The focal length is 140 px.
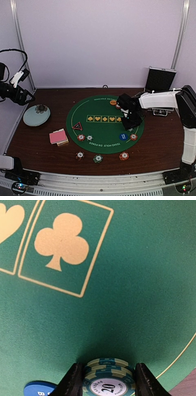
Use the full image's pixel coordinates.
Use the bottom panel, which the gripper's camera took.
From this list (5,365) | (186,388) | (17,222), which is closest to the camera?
(17,222)

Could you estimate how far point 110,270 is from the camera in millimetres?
78

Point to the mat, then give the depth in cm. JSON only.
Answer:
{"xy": [137, 302], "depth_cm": 8.4}

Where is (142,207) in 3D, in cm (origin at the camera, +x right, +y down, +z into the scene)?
(2.7, -5.5, 6.9)

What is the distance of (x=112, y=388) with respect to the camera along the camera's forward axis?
0.270ft

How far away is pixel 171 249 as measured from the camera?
0.076 m

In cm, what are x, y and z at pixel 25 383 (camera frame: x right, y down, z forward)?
(-6.8, 7.8, 9.8)

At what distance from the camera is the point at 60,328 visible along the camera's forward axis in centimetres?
8.6

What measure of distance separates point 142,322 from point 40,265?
73 millimetres

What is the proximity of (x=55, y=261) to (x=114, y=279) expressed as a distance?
35mm

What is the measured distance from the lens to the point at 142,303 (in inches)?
3.30

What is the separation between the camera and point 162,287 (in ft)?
0.269

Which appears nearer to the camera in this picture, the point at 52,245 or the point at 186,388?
the point at 52,245

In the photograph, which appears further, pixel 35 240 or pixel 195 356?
pixel 195 356

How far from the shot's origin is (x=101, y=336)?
0.290 feet

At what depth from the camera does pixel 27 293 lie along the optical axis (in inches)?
3.10

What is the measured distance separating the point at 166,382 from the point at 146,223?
0.453ft

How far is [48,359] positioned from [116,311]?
6.1 cm
